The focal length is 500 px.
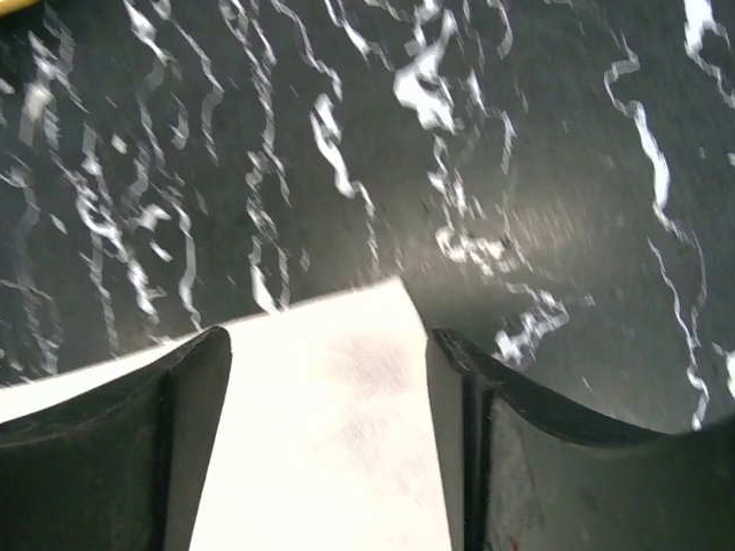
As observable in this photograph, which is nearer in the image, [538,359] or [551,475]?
[551,475]

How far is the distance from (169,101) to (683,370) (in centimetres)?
29.3

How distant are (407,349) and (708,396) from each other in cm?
13.4

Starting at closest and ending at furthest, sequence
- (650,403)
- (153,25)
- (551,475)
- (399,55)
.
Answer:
(551,475), (650,403), (399,55), (153,25)

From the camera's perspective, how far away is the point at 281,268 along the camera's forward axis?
260 mm

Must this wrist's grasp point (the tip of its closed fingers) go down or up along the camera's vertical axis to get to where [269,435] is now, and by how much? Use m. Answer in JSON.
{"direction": "down", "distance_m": 0.064}

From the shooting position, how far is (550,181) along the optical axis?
0.238 metres

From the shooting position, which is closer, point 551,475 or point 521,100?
point 551,475

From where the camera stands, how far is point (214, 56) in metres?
0.272

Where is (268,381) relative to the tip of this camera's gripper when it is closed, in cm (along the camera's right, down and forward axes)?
(-4.0, 3.7, 10.8)

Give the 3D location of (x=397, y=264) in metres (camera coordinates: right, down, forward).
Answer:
(0.015, -0.005, 0.249)

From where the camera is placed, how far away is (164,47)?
27.8cm

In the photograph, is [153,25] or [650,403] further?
[153,25]

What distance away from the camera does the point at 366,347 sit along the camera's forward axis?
249mm

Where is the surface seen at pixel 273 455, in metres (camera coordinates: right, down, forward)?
(-0.049, 0.093, 0.254)

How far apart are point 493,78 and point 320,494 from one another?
0.223 metres

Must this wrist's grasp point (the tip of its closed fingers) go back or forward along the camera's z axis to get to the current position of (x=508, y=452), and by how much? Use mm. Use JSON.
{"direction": "back", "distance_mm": 70}

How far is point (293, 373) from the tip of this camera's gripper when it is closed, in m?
0.114

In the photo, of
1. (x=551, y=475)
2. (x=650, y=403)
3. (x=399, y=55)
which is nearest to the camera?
(x=551, y=475)

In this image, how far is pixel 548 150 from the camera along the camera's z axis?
9.39 inches

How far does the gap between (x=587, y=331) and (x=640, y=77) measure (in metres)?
0.120

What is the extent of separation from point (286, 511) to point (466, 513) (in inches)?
6.93

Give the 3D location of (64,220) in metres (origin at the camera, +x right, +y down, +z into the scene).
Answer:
(-0.177, -0.032, 0.284)

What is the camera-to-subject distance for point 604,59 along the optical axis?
0.236m

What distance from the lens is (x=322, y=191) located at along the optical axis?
257mm

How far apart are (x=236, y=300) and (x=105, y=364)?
87mm

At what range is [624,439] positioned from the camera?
65 mm
